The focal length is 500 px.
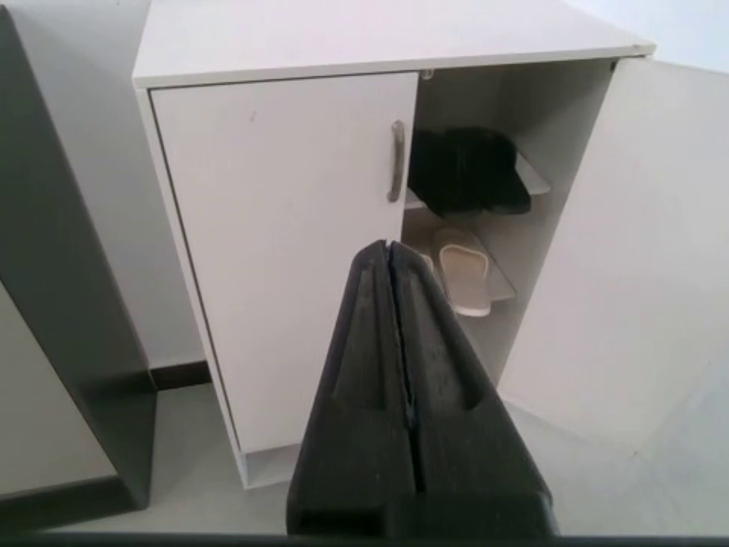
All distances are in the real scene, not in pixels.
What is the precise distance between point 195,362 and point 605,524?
2.828ft

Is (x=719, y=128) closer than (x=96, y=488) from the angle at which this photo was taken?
Yes

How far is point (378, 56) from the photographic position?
465mm

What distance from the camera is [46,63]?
0.642 m

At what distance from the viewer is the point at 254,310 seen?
62.7 centimetres

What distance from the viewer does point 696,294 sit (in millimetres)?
639

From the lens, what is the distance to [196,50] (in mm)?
466

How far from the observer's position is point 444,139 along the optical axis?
0.740 meters

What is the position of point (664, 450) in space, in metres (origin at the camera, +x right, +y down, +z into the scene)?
(0.618, 0.367, 1.062)

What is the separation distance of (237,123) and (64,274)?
0.374 metres

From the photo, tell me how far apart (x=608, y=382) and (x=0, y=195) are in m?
0.840

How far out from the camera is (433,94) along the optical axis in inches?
31.30

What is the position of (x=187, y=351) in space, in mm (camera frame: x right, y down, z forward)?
(-373, 164, 1045)

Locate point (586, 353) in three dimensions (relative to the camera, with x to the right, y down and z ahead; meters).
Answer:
(0.334, 0.120, 0.774)

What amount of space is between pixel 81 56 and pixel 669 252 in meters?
0.780

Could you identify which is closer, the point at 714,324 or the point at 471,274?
the point at 714,324

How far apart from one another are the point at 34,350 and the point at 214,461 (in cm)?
50.4

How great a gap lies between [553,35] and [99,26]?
543 millimetres

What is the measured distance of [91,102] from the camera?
68.4 centimetres

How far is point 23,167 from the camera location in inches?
22.69

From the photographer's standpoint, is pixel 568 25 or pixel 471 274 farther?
pixel 471 274
